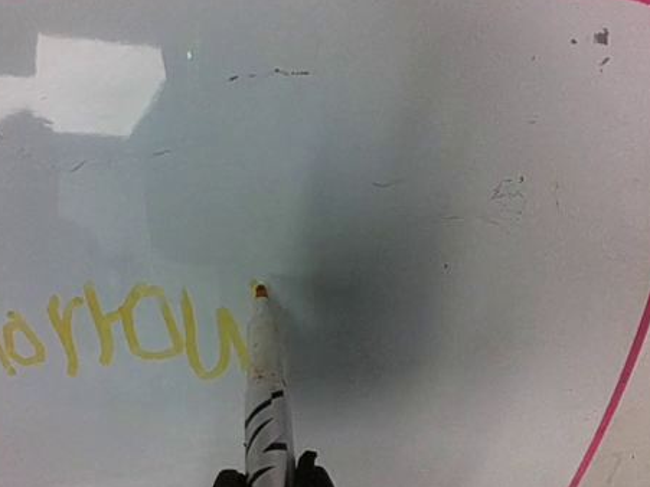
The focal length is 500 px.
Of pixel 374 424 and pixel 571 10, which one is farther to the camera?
pixel 374 424

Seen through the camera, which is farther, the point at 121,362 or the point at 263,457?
the point at 121,362

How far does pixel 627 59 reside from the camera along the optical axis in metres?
0.136

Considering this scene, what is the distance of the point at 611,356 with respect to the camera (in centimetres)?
19.0

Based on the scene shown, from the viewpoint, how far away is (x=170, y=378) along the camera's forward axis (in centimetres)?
15.5

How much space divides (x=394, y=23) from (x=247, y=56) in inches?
1.56

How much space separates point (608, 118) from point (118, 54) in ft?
0.492

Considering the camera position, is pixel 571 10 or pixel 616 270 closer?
pixel 571 10

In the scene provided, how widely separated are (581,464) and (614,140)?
170 millimetres

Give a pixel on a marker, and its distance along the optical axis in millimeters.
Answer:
(267,391), 105 millimeters

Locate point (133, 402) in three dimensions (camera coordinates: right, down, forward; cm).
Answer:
(-6.5, 5.6, 15.7)

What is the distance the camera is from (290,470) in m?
0.088

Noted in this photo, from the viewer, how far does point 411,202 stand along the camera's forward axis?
0.473 feet

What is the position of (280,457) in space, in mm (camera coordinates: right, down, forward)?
(-8, 41, 89)

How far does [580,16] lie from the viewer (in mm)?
128

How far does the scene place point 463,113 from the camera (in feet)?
0.444

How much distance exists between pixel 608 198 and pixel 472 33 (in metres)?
0.078

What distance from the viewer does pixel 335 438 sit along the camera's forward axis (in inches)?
6.98
